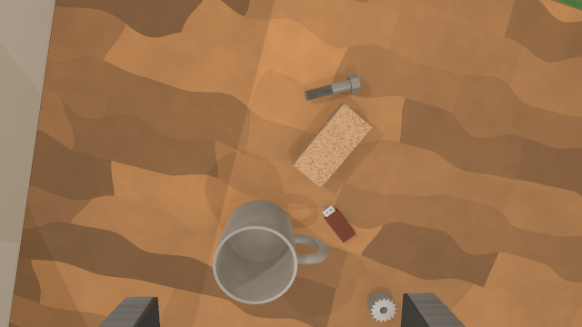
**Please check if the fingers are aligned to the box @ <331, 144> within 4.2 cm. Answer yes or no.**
No.

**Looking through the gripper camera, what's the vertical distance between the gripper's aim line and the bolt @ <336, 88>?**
Up by 8.2 cm.

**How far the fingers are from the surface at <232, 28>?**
33.1 cm.

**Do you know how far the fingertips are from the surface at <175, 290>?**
36.2 cm.

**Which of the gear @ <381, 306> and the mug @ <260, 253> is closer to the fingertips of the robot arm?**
The mug.

